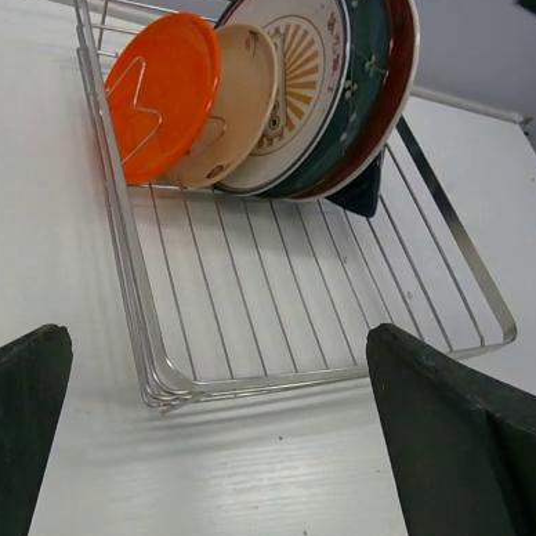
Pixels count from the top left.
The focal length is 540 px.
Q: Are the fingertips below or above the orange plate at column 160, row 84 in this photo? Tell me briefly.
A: The fingertips appear below the orange plate at column 160, row 84 in the photo.
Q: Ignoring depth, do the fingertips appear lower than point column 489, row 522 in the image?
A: No.
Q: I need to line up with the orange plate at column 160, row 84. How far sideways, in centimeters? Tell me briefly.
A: About 5.9 cm to the left.
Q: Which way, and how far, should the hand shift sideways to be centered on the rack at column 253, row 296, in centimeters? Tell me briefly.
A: 1.8 cm to the right.
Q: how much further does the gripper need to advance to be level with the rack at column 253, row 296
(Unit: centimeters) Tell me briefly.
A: That'd be 20.6 cm.
